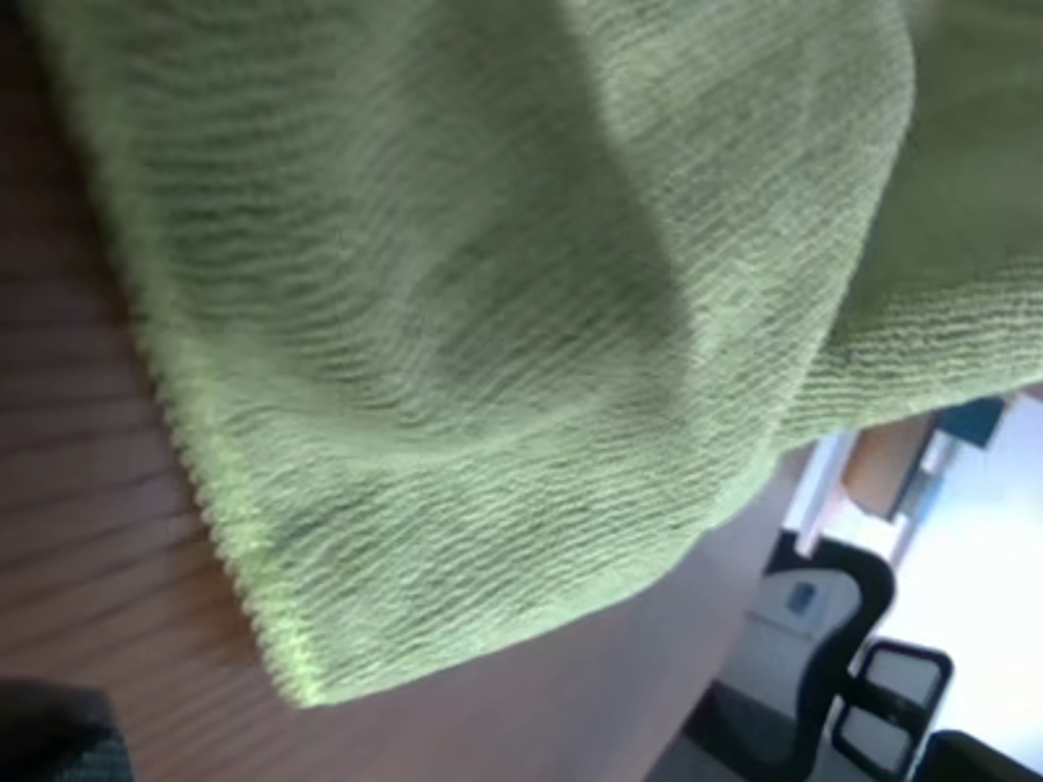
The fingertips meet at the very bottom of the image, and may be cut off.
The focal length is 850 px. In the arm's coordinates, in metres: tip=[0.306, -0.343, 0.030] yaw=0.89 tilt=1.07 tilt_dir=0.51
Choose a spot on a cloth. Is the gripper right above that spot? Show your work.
Cloth: pixel (494, 230)
Spot straight below the gripper: (285, 645)
Gap right in the picture: about 0.036 m
Gap up in the picture: about 0.042 m
Picture right, in the arm's axes = (cos(yaw), sin(yaw)) = (cos(0.89), sin(0.89)) = (0.629, 0.777)
Picture up, in the arm's axes = (-sin(yaw), cos(yaw)) = (-0.777, 0.629)
Move = gap right * picture right + gap up * picture up = 0.036 * (0.629, 0.777) + 0.042 * (-0.777, 0.629) = (-0.010, 0.054) m
Goal = tip + move = (0.306, -0.343) + (-0.010, 0.054) = (0.296, -0.289) m
Length of the move = sqrt((-0.010)^2 + 0.054^2) = 0.055 m
Lined up (within 0.02 m)? 0.055 >= 0.02, so no
